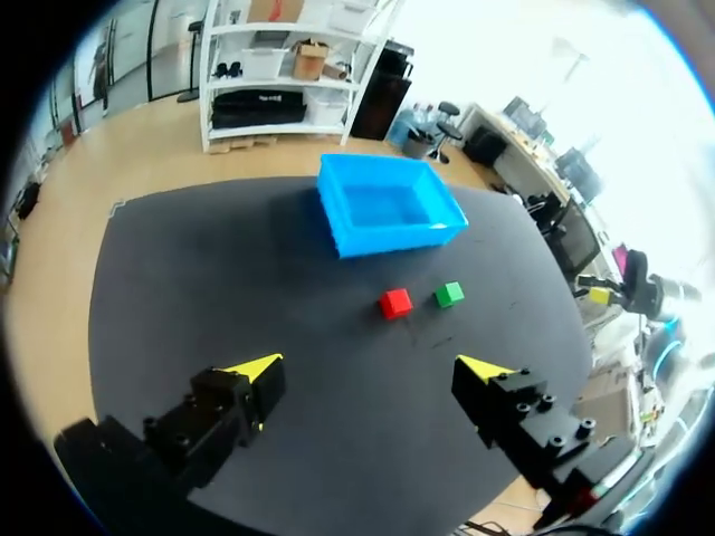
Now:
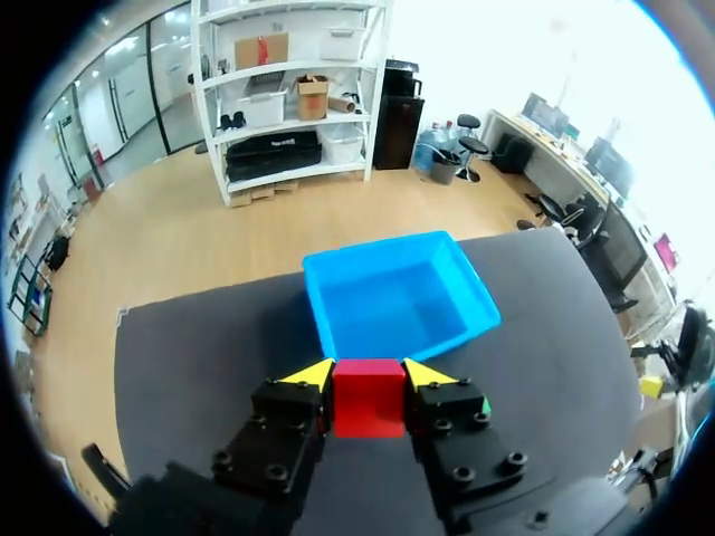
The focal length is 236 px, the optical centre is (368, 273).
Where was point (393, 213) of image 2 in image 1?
hidden
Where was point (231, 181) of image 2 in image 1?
[214, 128]
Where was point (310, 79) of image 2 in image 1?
[312, 43]
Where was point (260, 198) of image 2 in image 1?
[239, 147]
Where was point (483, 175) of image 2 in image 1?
[452, 160]
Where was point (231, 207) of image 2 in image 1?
[209, 153]
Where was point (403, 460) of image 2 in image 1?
[396, 331]
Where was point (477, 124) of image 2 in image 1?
[457, 112]
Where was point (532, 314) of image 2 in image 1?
[491, 246]
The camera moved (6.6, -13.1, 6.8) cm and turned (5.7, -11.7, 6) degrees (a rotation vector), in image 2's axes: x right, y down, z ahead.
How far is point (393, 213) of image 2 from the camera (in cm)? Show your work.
Same point in image 1: hidden, so can't triangulate
Depth: about 157.4 cm
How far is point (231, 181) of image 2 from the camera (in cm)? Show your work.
Same point in image 1: (214, 128)
Lens distortion: too large to triangulate
Depth: about 139.4 cm
